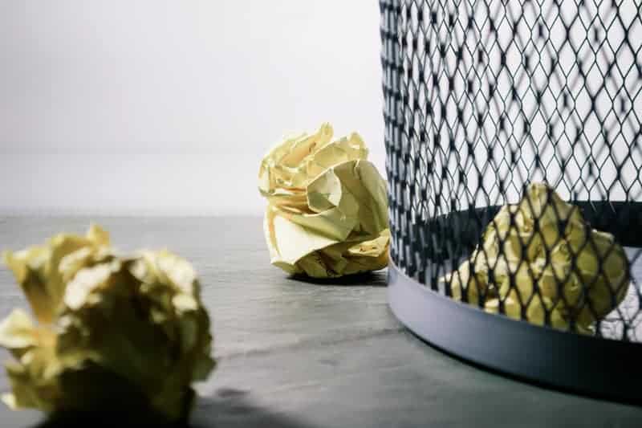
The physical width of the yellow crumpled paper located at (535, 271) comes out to eight centimetres.
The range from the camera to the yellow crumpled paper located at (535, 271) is sixty centimetres.
